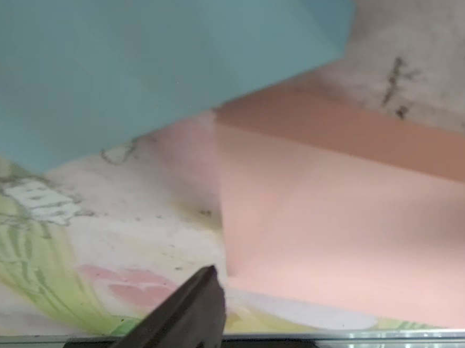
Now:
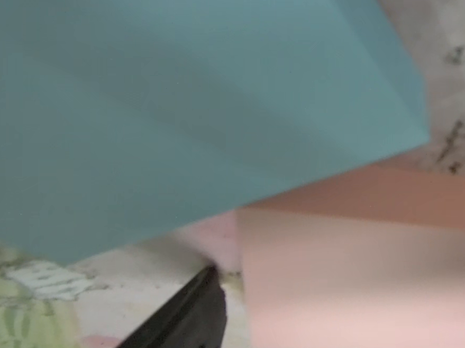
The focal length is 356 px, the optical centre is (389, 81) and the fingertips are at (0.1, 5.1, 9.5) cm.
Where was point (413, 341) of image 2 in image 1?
[391, 303]
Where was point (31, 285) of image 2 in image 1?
[27, 205]
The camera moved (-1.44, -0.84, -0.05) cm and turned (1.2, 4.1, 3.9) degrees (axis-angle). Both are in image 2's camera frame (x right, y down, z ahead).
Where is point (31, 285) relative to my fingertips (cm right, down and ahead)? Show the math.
In image 1: (27, 205)
Lens distortion: small
Corrected for the turn = (27, 205) rotated by (-1.2, -4.1, -3.9) degrees = (-22, 251)
Disparity in x = -22 − 31 = -53 px
Pixels from centre = -22 − 389 = -411 px
Depth = (focal length × move right − pixels from centre × move ahead) / disparity = (356 × (-1.44) − (-411) × (-0.05)) / (-53) = (-512.64 − 20.55) / (-53) = -533.19 / (-53) = 10.1 cm
Right of the camera ≈ -10.2 cm
Down from the camera ≈ 5.4 cm
From the fingertips = (right, down, depth) − fingertips = (-10.2, 5.4, 10.1) − (0.1, 5.1, 9.5) = (-10.3, 0.3, 0.6) cm
Between the fingers? no
